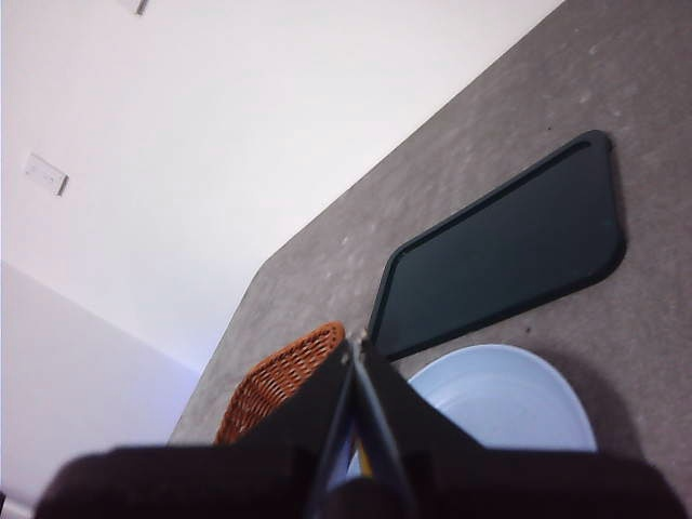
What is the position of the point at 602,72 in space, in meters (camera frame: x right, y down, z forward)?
(0.238, -0.178, 0.470)

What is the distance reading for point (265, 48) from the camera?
80.8 cm

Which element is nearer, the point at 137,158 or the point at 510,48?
the point at 510,48

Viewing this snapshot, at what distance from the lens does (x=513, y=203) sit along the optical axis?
44.1 cm

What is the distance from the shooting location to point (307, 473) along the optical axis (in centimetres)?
6.7

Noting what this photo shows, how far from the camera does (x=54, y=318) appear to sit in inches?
58.69

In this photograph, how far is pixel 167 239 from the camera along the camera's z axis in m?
1.18

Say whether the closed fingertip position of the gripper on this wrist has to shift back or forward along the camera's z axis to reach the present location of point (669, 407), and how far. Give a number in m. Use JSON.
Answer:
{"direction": "forward", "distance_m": 0.115}

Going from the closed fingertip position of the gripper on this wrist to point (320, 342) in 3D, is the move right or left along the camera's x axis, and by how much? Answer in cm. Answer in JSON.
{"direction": "left", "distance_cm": 3.4}

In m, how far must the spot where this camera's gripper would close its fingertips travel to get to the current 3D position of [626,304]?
0.23

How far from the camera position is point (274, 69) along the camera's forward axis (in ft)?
2.73

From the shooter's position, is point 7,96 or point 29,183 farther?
point 29,183

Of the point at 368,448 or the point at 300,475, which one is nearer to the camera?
the point at 300,475

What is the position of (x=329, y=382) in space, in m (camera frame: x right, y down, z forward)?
(-0.005, 0.026, 0.102)

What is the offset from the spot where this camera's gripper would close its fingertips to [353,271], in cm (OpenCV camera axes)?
(-0.3, -1.0, 55.9)

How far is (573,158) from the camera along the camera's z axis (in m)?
0.41

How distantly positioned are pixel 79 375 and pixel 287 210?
92.5 centimetres

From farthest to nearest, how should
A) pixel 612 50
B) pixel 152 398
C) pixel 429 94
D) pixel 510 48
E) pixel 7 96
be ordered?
pixel 152 398 > pixel 7 96 > pixel 429 94 > pixel 510 48 > pixel 612 50

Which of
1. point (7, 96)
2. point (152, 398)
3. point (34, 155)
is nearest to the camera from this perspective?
point (7, 96)

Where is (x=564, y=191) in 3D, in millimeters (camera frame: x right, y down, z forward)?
(169, -53, 393)

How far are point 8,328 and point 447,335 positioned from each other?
4.843 feet

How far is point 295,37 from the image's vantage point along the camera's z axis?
2.567ft

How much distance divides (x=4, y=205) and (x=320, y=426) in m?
1.42

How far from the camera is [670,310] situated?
26.8 centimetres

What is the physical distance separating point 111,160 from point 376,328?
81.4 centimetres

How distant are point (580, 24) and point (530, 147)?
0.20 m

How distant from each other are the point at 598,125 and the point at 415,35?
40.2cm
